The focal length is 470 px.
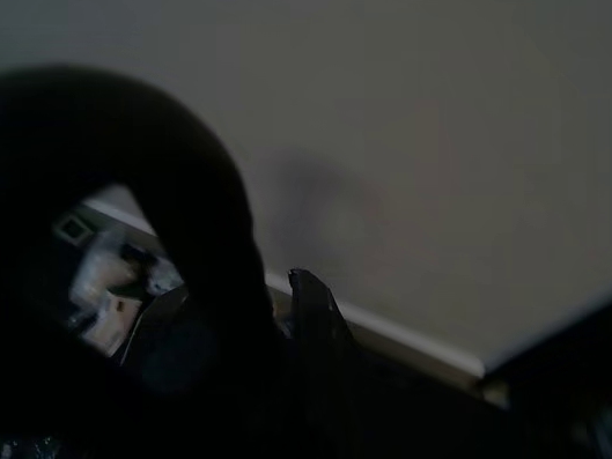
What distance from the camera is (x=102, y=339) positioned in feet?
2.09

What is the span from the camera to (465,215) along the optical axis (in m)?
0.42

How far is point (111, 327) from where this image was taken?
2.097ft

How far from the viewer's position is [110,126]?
0.06 meters

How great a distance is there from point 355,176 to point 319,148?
4.2cm

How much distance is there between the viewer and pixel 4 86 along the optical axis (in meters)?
0.07

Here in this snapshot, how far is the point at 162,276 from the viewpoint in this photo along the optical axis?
0.66m

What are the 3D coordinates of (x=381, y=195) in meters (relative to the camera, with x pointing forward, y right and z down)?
(0.444, 0.070, -0.032)

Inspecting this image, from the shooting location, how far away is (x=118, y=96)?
0.220 ft

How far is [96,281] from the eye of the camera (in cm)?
65.4

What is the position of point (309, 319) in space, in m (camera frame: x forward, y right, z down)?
(0.080, 0.001, 0.015)

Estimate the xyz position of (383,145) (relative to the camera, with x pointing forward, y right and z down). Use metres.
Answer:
(0.391, 0.064, -0.070)

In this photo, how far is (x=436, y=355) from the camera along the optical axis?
663mm
